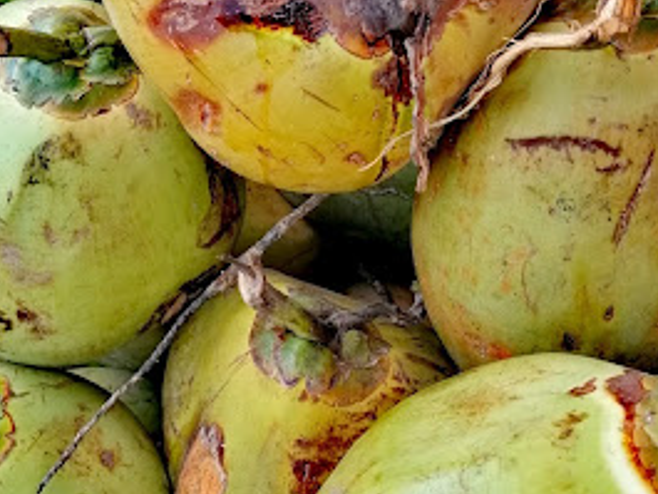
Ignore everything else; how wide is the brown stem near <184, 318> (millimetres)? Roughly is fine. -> 6
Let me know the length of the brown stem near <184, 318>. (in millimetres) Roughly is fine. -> 191
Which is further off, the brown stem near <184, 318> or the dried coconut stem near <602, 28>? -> brown stem
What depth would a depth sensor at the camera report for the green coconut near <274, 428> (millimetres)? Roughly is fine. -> 862
